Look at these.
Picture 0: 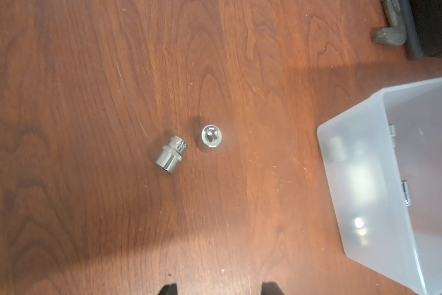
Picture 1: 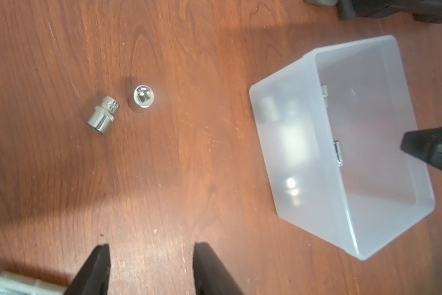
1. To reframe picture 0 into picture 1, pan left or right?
right
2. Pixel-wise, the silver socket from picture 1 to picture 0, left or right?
right
